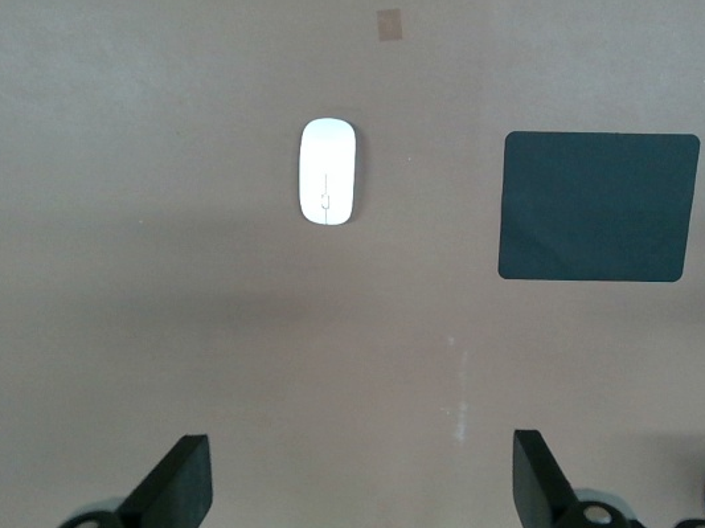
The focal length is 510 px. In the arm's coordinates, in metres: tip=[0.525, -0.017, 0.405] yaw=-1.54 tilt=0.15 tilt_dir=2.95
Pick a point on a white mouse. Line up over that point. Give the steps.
White mouse: at (327, 152)
Where the gripper would land: (400, 216)
Error right in the picture ~ -0.075 m
Error up in the picture ~ 0.070 m
Picture right, in the arm's axes = (cos(yaw), sin(yaw)) = (cos(-1.54), sin(-1.54)) = (0.031, -1.000)
Picture up, in the arm's axes = (-sin(yaw), cos(yaw)) = (1.000, 0.031)
Move = error right * picture right + error up * picture up = -0.075 * (0.031, -1.000) + 0.070 * (1.000, 0.031) = (0.068, 0.077) m
Goal = tip + move = (0.525, -0.017) + (0.068, 0.077) = (0.593, 0.060) m
Distance to move = sqrt(0.068**2 + 0.077**2) = 0.103 m
Already lined up (within 0.02 m)? 0.103 >= 0.02, so no
